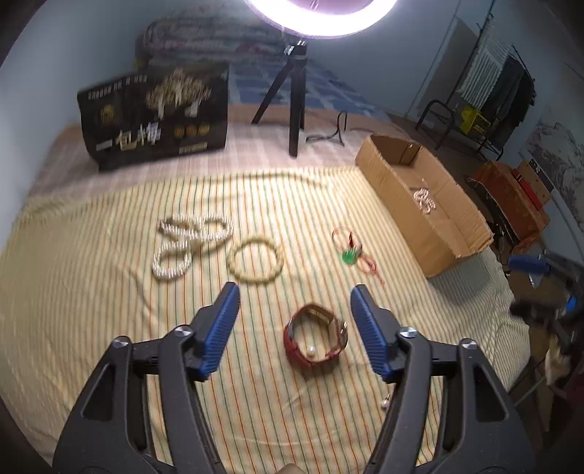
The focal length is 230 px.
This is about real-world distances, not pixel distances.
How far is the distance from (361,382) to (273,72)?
1.013 meters

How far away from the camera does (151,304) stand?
0.180 m

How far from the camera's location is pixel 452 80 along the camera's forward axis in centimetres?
147.7

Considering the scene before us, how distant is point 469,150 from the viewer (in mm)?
2003

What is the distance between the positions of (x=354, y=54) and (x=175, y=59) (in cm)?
131.5

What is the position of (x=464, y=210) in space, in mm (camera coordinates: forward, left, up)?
(336, -327, 38)

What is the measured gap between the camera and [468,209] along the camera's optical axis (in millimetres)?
328

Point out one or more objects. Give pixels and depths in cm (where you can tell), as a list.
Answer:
- black printed box (157, 116): 25.3 cm
- small pearl earring (384, 403): 16.7 cm
- pearl strand (192, 242)
- cardboard box (431, 233): 25.1 cm
- tripod (295, 109): 34.1 cm
- red bracelet (315, 337)

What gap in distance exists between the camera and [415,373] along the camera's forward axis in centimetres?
5.2

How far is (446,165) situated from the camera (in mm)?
1419

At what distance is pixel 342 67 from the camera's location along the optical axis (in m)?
1.386

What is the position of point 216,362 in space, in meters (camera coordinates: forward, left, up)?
(0.074, 0.030, -0.052)

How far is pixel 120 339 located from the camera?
6.0 cm

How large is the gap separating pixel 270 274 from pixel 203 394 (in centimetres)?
14.0

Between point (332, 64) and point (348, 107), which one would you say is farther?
point (332, 64)

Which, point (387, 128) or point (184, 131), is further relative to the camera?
point (387, 128)

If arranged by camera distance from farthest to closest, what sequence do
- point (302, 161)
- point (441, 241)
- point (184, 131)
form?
point (302, 161) > point (184, 131) > point (441, 241)

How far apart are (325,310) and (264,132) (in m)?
0.345
